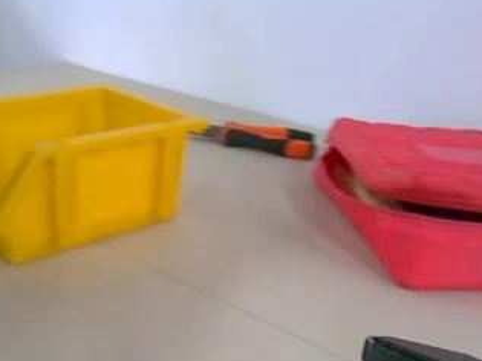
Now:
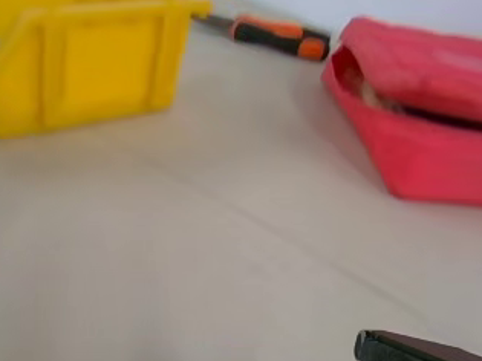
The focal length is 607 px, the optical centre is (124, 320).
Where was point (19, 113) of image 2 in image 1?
[33, 239]
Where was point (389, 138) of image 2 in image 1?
[390, 233]
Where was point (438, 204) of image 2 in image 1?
[446, 292]
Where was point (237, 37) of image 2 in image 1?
[227, 143]
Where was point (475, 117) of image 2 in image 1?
[470, 208]
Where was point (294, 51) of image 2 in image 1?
[281, 151]
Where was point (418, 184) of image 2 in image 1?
[424, 274]
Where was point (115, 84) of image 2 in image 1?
[122, 203]
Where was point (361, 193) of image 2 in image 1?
[370, 287]
